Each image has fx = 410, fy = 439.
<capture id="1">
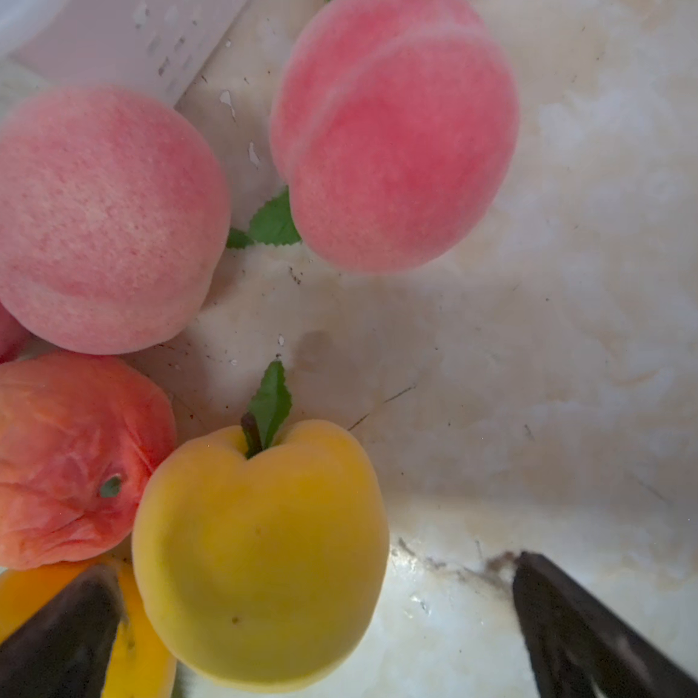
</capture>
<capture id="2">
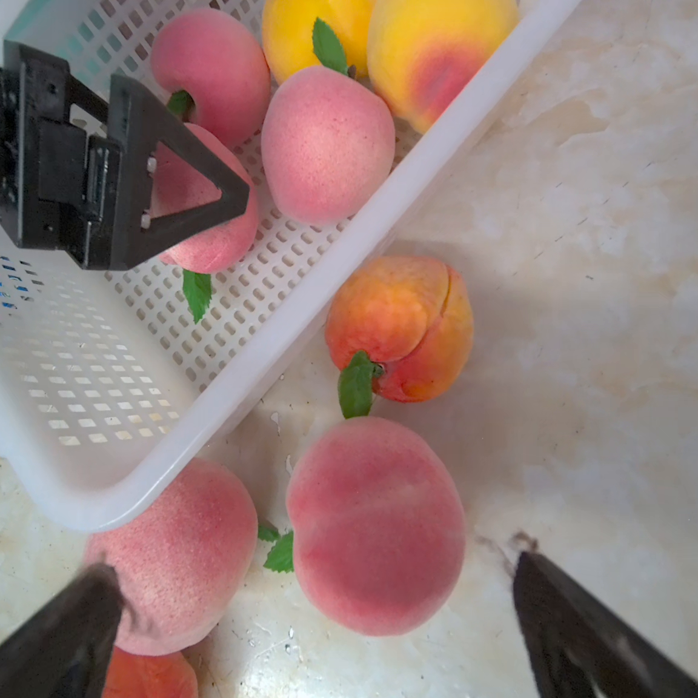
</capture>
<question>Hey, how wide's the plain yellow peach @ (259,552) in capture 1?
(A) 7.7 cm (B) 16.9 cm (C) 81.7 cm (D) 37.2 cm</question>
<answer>A</answer>
